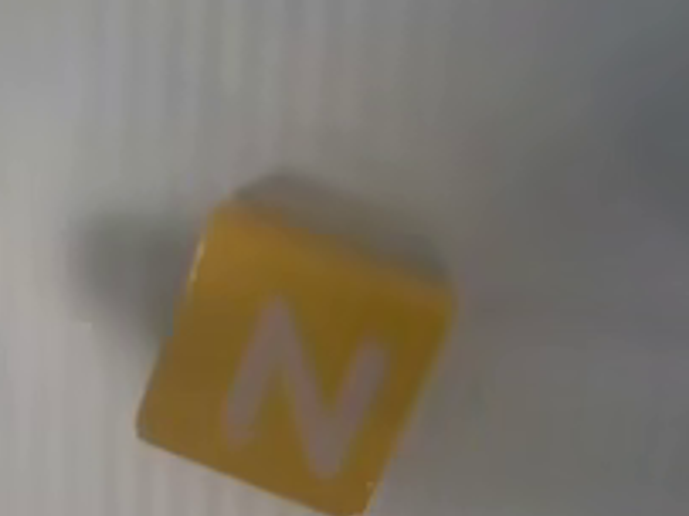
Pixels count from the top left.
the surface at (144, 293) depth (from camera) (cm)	14.2
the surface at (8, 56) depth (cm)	13.7
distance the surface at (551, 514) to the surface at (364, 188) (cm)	4.9
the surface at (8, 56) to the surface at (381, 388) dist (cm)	6.1
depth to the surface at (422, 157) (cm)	13.5
